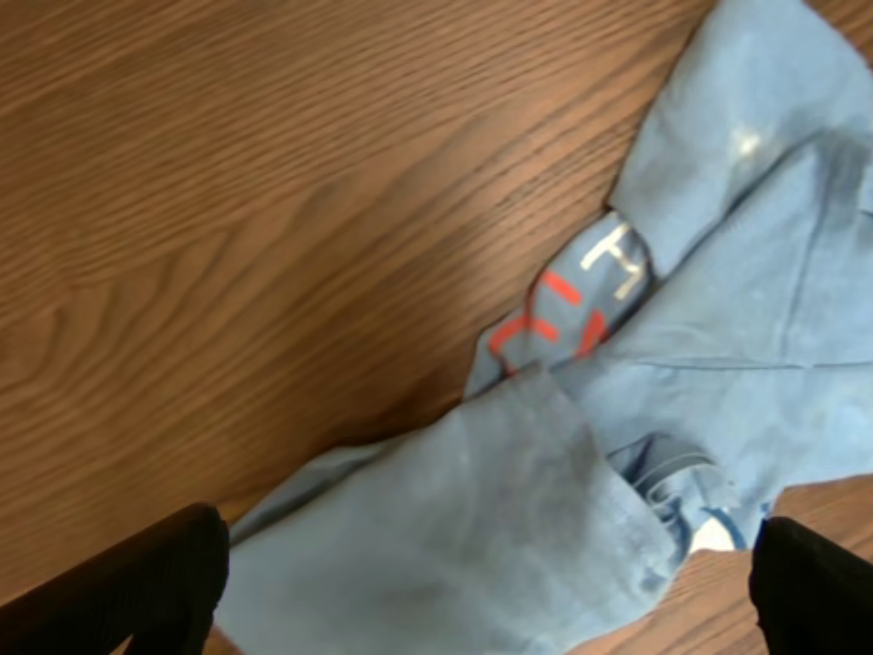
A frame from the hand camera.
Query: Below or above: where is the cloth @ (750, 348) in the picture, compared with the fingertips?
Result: above
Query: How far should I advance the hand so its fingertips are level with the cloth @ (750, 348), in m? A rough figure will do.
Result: approximately 0.18 m
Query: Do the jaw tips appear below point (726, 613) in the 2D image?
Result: no
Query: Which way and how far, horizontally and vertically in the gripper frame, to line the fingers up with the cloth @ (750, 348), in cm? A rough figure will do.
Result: right: 12 cm; down: 6 cm
